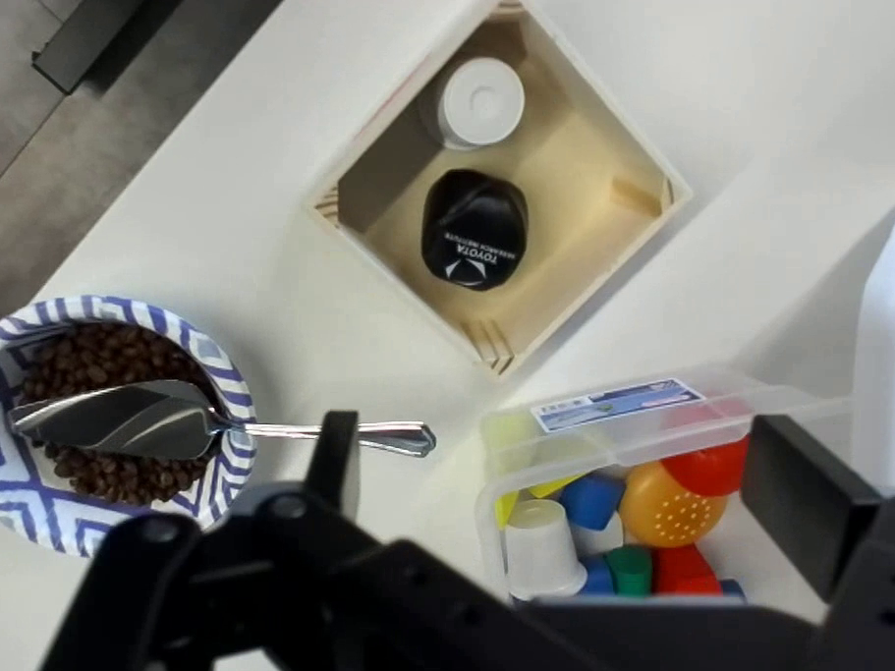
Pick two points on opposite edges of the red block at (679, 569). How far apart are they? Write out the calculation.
Physical size ≈ 3.5 cm
Edges: (653, 569), (711, 569)
Apparent size = 711 - 653 = 58 px
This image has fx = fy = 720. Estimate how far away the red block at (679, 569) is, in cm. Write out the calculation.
Depth = focal length · physical size / apparent size = 720 · 3.5 / 58 = 43.4 cm
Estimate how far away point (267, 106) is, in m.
0.36
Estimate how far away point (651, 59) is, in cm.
37.4
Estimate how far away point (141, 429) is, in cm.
38.1
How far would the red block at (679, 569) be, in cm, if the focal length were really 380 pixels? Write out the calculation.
Depth = focal length · physical size / apparent size = 380 · 3.5 / 58 = 22.9 cm
